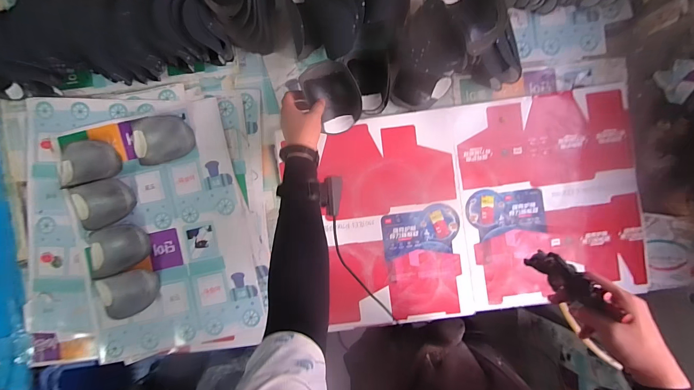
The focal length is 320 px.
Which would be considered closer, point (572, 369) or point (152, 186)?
point (152, 186)

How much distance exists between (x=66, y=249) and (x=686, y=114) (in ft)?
4.91

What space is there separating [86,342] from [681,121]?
149.1 centimetres

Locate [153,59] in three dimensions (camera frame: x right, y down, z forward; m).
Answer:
(-0.401, -0.282, 0.662)

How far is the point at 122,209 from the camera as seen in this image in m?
0.74

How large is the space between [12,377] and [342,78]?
3.465 feet

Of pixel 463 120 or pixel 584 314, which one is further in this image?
pixel 463 120

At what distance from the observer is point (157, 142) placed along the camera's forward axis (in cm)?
71.7

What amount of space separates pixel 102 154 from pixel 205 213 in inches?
10.26

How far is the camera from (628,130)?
2.429ft

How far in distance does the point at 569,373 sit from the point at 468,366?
1143mm

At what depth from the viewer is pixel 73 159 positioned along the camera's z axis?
0.73m

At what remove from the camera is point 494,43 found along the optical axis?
62.9 centimetres

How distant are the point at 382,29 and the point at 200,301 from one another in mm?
733

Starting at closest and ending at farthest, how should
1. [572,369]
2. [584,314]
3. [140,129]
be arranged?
[584,314]
[140,129]
[572,369]

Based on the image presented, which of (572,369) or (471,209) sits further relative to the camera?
(572,369)

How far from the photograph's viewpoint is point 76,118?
2.431 feet

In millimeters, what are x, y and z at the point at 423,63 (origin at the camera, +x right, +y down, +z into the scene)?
(155, -266, 645)

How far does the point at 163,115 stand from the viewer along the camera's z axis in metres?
0.71

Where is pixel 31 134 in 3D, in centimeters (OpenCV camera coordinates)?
(-73.8, -14.1, 74.8)

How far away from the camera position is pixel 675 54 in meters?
0.74

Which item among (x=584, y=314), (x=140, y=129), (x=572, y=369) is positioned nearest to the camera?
(x=584, y=314)

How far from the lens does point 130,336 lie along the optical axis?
0.75 metres
